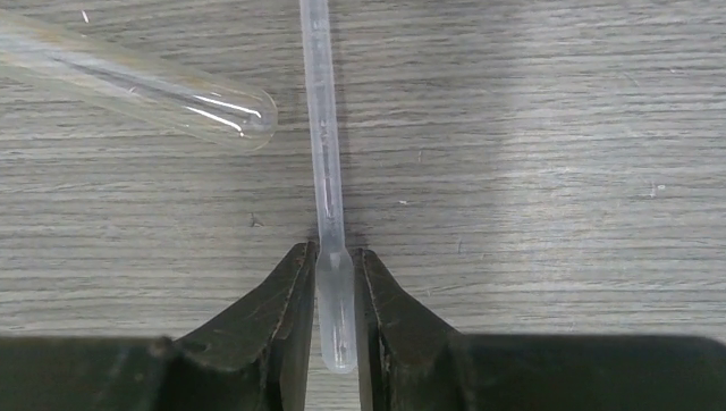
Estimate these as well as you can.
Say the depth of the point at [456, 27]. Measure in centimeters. Around 13.6 centimetres.
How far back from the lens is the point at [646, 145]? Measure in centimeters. Approximately 14.1 centimetres.
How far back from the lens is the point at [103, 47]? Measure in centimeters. I'd estimate 14.1 centimetres.
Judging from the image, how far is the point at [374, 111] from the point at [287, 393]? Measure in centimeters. My estimate is 8.7 centimetres.
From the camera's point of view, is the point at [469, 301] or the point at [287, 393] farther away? The point at [469, 301] is further away.
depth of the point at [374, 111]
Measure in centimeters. 14.3 centimetres or so.
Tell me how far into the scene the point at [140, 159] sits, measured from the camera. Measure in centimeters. Around 14.9 centimetres.
